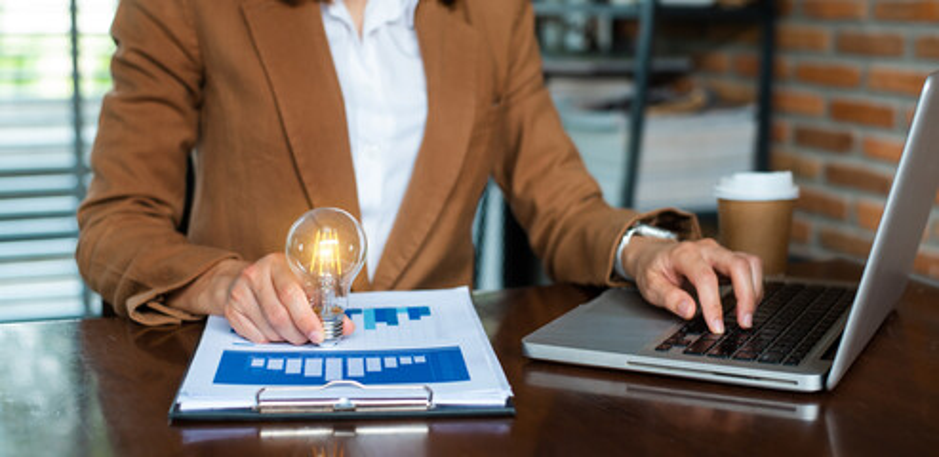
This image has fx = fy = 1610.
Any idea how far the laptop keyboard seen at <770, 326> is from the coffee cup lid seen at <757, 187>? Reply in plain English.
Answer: From the laptop keyboard seen at <770, 326> to the coffee cup lid seen at <757, 187> it is 0.26 m.
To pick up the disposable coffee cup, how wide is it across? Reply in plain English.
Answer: The span of the disposable coffee cup from edge to edge is 0.10 m.
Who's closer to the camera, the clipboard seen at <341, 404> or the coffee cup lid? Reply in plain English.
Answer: Of the clipboard seen at <341, 404> and the coffee cup lid, the one in front from the camera's view is the clipboard.
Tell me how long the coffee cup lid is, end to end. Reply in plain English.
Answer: The real-world length of the coffee cup lid comes to approximately 0.08 m.
